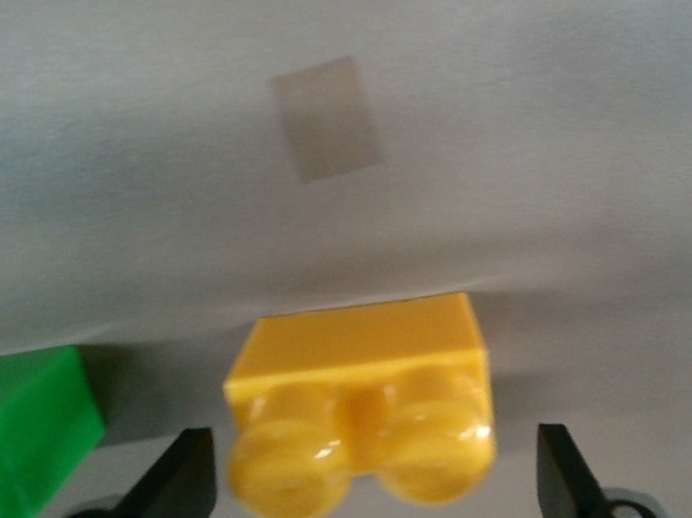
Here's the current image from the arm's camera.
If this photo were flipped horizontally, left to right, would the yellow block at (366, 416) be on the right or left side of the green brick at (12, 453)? Left.
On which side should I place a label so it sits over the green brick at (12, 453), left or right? Left.
